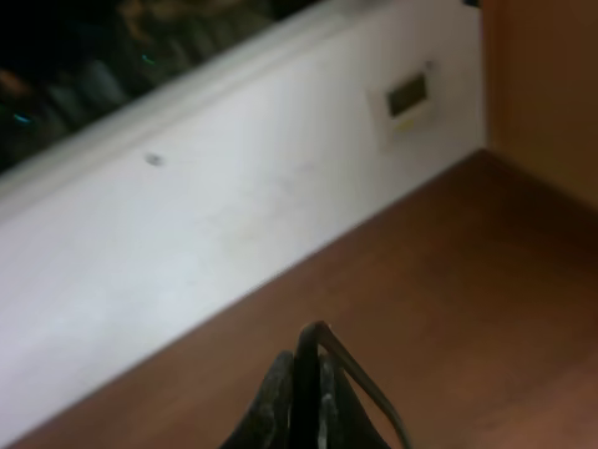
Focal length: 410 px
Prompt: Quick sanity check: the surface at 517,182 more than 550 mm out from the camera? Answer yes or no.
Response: yes

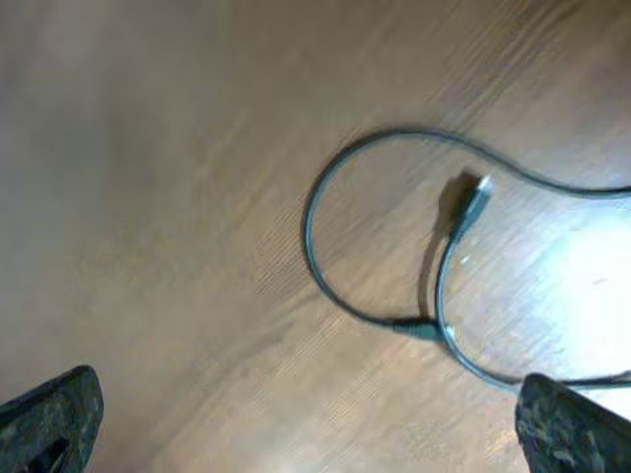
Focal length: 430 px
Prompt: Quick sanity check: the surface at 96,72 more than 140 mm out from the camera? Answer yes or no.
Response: yes

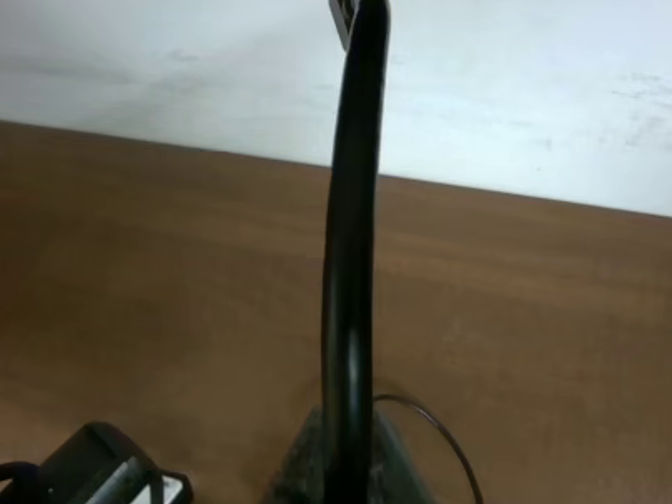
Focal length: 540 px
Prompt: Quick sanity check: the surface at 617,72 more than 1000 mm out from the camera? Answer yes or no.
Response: no

